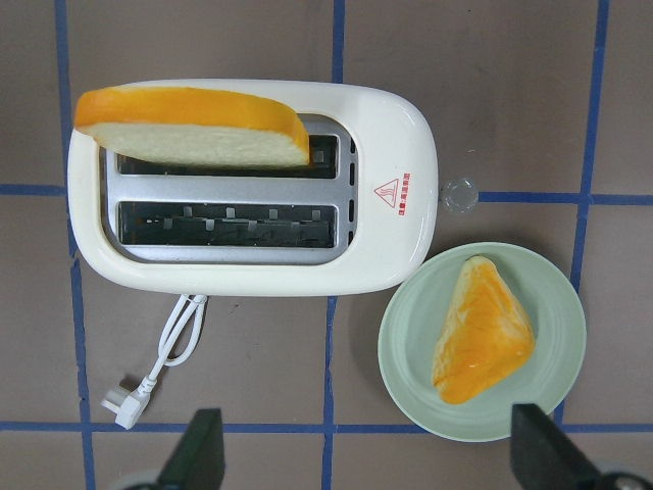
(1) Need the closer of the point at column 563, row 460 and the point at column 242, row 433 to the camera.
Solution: The point at column 563, row 460, I think.
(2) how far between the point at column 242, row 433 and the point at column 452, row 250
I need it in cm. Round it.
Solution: Approximately 28 centimetres.
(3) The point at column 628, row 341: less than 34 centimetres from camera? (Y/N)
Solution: N
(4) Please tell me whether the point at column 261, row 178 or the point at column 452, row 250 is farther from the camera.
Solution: The more distant is the point at column 452, row 250.
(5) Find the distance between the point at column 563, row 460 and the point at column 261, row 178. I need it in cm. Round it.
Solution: Around 21 centimetres.
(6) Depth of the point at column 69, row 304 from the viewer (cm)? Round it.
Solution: I'd say 46 centimetres.
